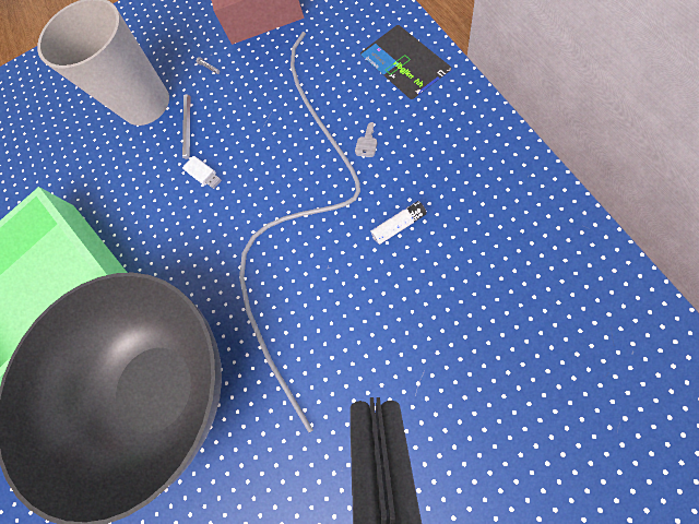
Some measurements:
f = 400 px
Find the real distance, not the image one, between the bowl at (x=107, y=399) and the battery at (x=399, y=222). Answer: 11.7 in
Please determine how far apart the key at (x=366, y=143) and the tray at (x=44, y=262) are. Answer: 13.7 in
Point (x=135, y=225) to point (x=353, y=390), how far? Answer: 10.8 in
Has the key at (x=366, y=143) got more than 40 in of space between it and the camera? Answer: No
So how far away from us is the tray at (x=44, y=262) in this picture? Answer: 16.1 in
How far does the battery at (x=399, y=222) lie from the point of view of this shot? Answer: 13.7 in
